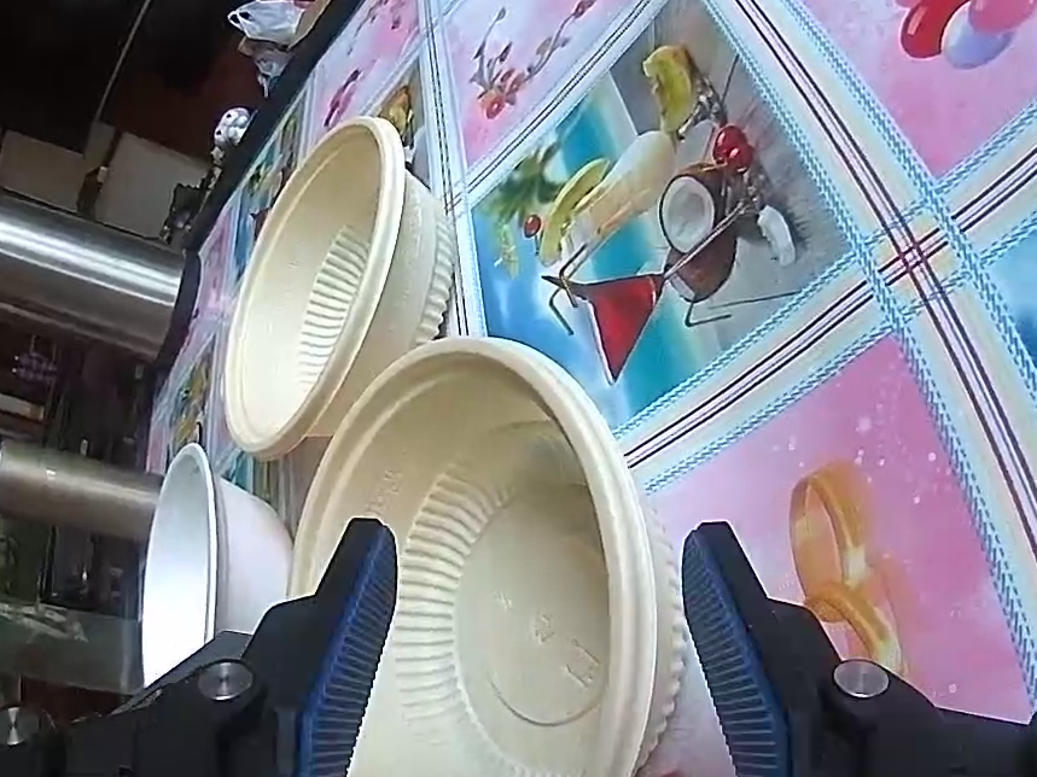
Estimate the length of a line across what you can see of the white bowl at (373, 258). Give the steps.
Real span ≈ 11.8 cm
Edge pixels: (288, 452), (399, 139)
Apparent span = √((399 - 288)² + (452 - 139)²) = 332 px
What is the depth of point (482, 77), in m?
0.325
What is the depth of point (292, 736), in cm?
7.1
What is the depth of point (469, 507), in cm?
22.4
